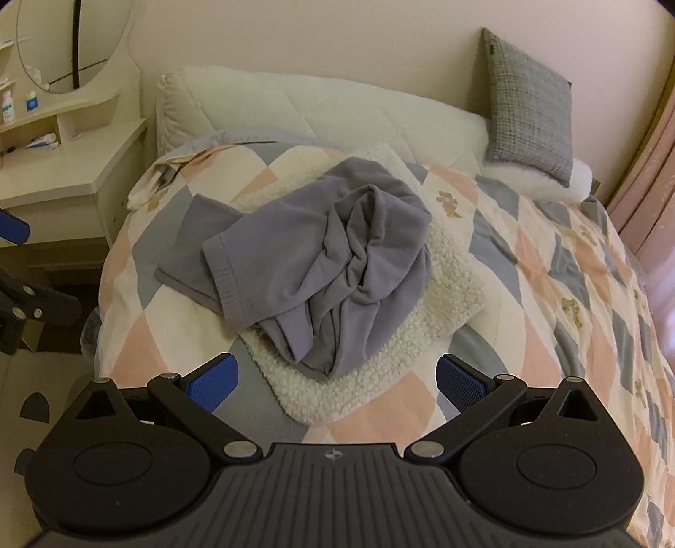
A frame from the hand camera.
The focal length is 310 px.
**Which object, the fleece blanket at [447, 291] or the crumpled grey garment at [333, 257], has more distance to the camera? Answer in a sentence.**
Looking at the fleece blanket at [447, 291] and the crumpled grey garment at [333, 257], the one further back is the fleece blanket.

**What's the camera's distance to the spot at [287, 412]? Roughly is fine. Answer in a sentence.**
The range from the camera to the spot at [287, 412] is 302 millimetres.

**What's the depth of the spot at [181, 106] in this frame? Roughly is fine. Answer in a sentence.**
The spot at [181, 106] lies at roughly 531 millimetres from the camera.

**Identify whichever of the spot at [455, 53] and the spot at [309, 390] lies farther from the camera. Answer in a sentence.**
Depth comparison of the spot at [455, 53] and the spot at [309, 390]: the farther is the spot at [455, 53].

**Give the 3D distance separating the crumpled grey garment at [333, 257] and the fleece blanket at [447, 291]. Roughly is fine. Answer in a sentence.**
The distance of the crumpled grey garment at [333, 257] from the fleece blanket at [447, 291] is about 167 millimetres.

